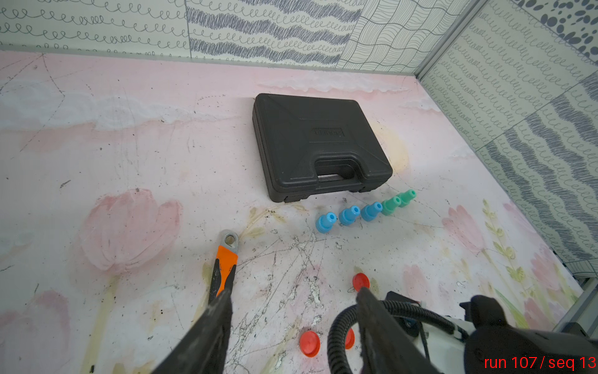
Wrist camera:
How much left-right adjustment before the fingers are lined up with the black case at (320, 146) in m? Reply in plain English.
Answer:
Taken left-right from the claw, the black case at (320, 146) is located 0.045 m right.
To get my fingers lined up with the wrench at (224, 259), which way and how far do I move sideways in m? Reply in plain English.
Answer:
With respect to the gripper tips, the lateral displacement of the wrench at (224, 259) is 0.093 m left.
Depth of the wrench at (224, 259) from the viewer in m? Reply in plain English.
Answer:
The camera is separated from the wrench at (224, 259) by 0.278 m.
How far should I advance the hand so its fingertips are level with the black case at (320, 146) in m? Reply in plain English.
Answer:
For the fingertips to be even with the black case at (320, 146), the arm must advance 0.285 m.
